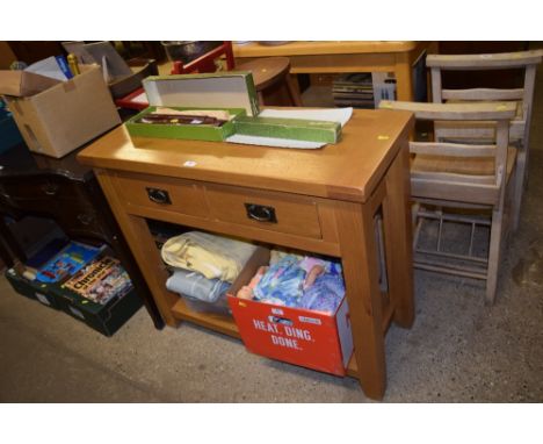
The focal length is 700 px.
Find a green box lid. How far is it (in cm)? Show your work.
Pixel: (204, 91)
Edges: (144, 87), (255, 92)
Span in the image = sqrt((255 - 144)^2 + (92 - 87)^2) = 111 px
Actual span ≈ 31.2 cm
Distance = focal length * actual span / span in the image = 700 * 31.2 / 111 = 196.8 cm
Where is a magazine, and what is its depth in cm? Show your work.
Pixel: (100, 280)
Edges: (63, 286), (129, 277)
Span in the image = sqrt((129 - 63)^2 + (286 - 277)^2) = 67 px
Actual span ≈ 24.4 cm
Distance = focal length * actual span / span in the image = 700 * 24.4 / 67 = 254.9 cm
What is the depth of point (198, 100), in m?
1.998
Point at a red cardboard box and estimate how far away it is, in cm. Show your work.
Pixel: (291, 328)
Edges: (229, 293), (348, 359)
Span in the image = sqrt((348 - 229)^2 + (359 - 293)^2) = 136 px
Actual span ≈ 38.7 cm
Distance = focal length * actual span / span in the image = 700 * 38.7 / 136 = 199.2 cm
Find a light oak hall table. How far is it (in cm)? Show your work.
Pixel: (299, 208)
Edges: (79, 159), (411, 250)
Span in the image = sqrt((411 - 79)^2 + (250 - 159)^2) = 344 px
Actual span ≈ 90.4 cm
Distance = focal length * actual span / span in the image = 700 * 90.4 / 344 = 184.0 cm
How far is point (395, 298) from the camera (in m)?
2.203
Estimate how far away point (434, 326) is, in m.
2.258
